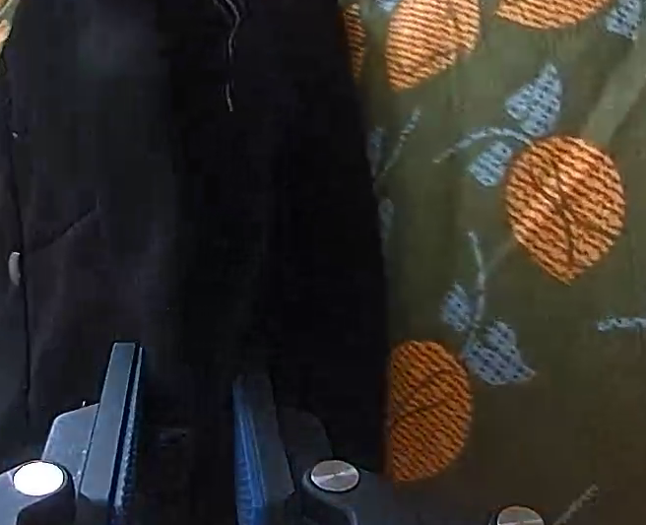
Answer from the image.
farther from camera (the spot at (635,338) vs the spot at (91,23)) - the spot at (91,23)
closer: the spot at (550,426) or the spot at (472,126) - the spot at (550,426)
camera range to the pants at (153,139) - 0.125 meters
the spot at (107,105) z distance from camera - 0.130 meters
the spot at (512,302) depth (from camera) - 0.127 meters
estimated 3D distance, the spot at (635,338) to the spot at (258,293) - 0.080 meters
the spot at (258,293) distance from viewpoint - 0.131 meters
